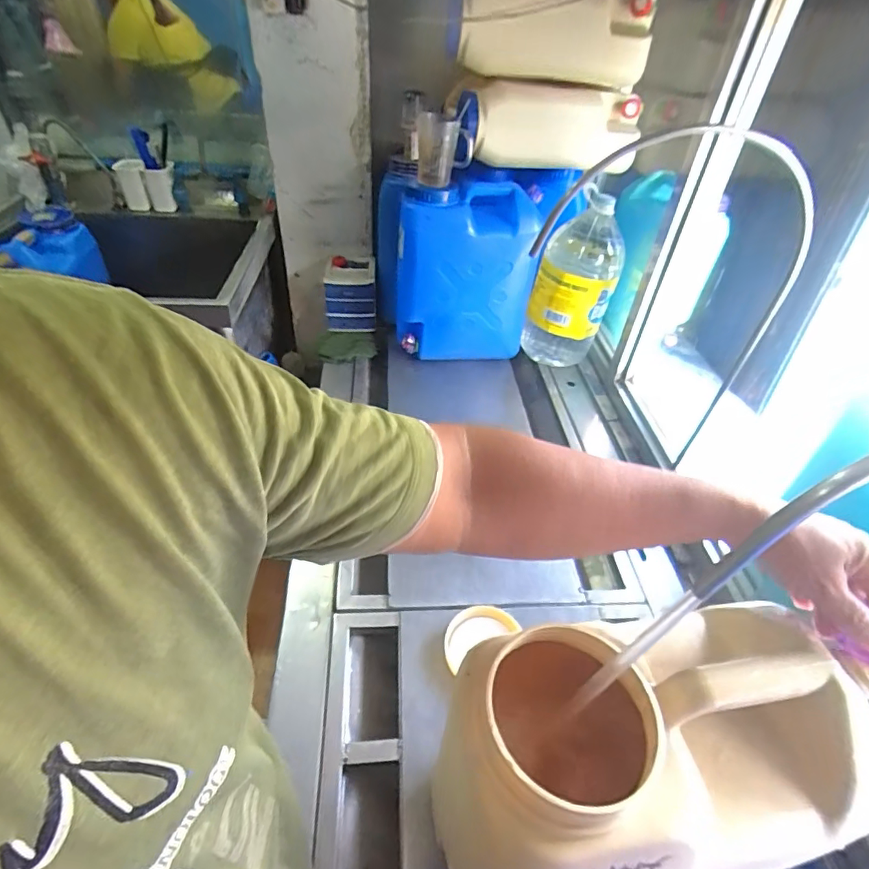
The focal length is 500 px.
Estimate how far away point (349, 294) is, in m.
1.330
